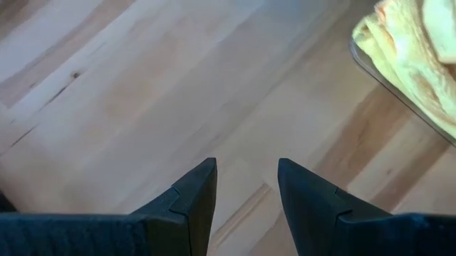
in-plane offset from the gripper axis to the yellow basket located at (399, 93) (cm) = right 15.2; up 1.4
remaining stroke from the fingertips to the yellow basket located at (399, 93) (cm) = 12.2
